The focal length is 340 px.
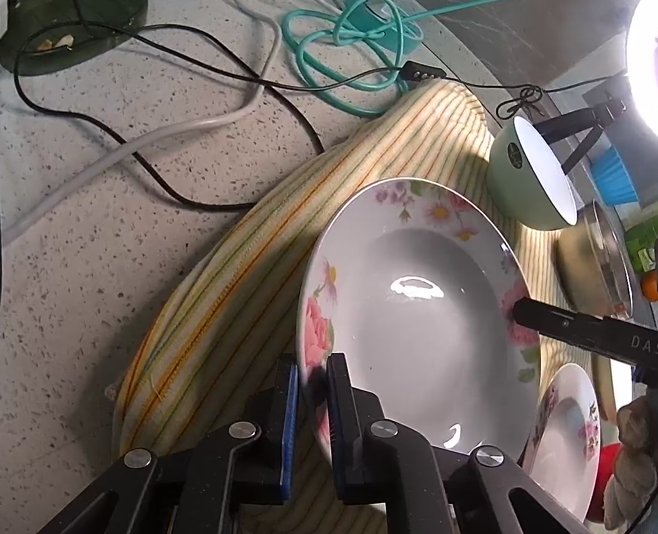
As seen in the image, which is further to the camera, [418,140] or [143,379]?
[418,140]

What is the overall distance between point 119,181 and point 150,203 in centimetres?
2.3

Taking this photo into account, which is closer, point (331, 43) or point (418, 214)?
point (418, 214)

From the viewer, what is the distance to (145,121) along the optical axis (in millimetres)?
174

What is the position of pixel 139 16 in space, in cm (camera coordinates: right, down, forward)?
(-14.7, -20.1, 18.5)

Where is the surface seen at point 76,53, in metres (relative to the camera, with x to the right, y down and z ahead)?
(-0.173, -0.152, 0.153)

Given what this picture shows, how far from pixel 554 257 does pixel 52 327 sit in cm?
44.8

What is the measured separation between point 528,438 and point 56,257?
289 millimetres

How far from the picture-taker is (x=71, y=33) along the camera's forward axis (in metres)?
0.148

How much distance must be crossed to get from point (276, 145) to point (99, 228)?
4.98 inches

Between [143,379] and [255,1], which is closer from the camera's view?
[143,379]

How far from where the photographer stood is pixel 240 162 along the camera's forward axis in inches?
7.86

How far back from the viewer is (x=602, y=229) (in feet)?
1.091

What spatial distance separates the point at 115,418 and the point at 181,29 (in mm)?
281

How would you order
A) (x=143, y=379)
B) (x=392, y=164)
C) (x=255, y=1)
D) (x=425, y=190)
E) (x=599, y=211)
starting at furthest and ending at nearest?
(x=599, y=211) > (x=255, y=1) > (x=392, y=164) > (x=425, y=190) > (x=143, y=379)

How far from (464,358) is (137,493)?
18.6 centimetres

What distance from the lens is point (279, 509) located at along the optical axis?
0.399ft

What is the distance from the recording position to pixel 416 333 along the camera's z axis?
180 millimetres

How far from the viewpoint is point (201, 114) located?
0.197 metres

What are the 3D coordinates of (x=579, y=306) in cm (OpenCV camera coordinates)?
(27.8, 4.2, 30.1)

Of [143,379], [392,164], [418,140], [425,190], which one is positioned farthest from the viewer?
[418,140]

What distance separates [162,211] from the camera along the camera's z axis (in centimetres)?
16.5

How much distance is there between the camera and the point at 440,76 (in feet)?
1.124
